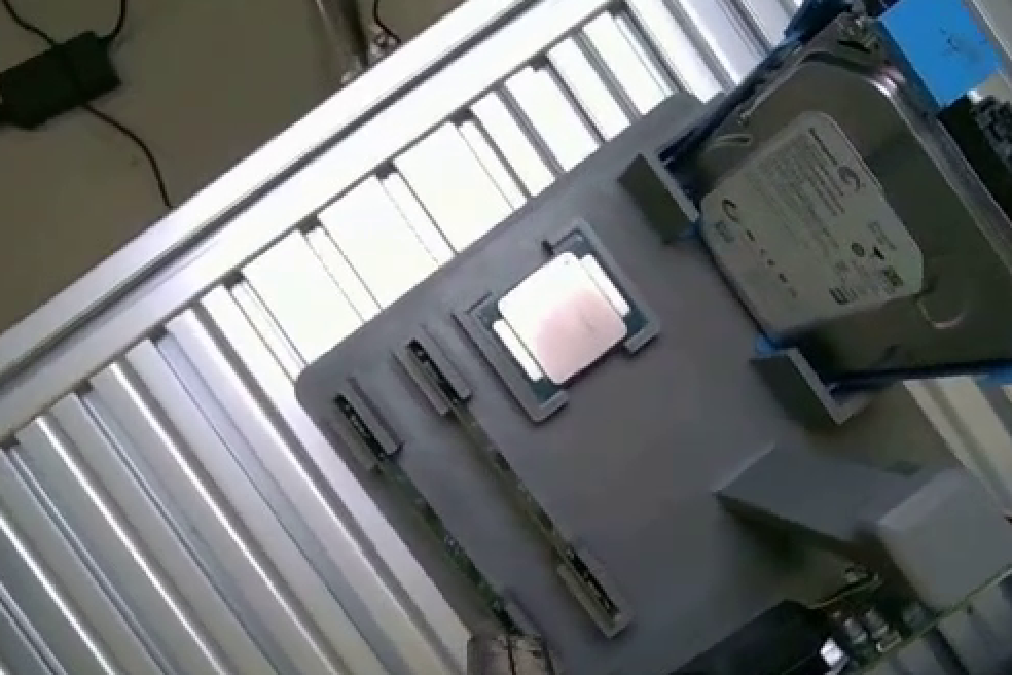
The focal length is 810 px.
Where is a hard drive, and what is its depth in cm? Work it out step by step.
Pixel: (869, 223)
Endpoints: (776, 54), (981, 362)
Size in pixels = √((981 - 776)² + (362 - 54)²) = 370 px
Actual size ≈ 10.3 cm
Depth = focal length · actual size / size in pixels = 810 · 10.3 / 370 = 22.5 cm
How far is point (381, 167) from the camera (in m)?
0.35
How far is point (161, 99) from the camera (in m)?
1.19
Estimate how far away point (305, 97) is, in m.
1.19
